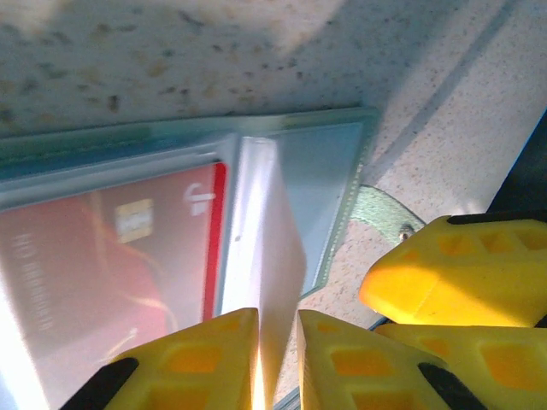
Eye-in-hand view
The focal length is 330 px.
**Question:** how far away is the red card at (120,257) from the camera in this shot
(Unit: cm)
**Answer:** 8.1 centimetres.

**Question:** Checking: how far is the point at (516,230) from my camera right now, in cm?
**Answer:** 10.6 centimetres.

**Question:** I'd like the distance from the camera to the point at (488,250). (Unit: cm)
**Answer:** 10.3 centimetres.

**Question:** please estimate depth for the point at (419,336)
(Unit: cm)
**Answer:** 7.7 centimetres.

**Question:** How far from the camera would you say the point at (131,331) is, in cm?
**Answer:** 9.6 centimetres.

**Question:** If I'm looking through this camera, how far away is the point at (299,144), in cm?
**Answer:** 11.8 centimetres.

